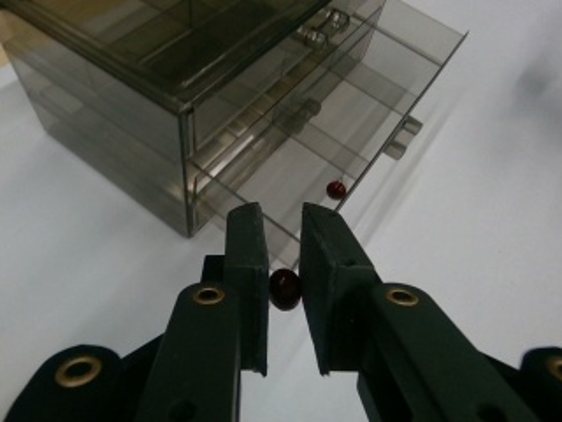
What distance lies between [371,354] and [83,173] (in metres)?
0.227

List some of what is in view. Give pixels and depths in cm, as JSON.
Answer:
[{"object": "dark red bead", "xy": [334, 189], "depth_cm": 21.5}]

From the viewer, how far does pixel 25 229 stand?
0.700 ft

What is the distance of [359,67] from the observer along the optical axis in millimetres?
312

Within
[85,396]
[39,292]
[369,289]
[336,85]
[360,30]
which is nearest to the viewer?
[85,396]

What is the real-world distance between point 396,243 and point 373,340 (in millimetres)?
192

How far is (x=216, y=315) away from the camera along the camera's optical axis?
6.5 centimetres

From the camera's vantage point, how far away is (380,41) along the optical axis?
0.311 metres

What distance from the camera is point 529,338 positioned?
0.238m

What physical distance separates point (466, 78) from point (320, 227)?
332 mm

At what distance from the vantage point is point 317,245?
8.8cm

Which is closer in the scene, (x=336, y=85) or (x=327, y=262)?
(x=327, y=262)

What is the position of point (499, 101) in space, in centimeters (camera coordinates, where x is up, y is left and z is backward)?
(9.6, -19.0, -34.8)

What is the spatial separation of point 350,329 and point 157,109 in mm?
112

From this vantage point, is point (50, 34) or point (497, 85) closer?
point (50, 34)

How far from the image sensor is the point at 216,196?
0.183m

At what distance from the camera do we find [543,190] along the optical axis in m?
0.302

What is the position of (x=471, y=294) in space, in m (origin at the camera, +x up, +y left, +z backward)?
(-0.052, -0.117, -0.247)
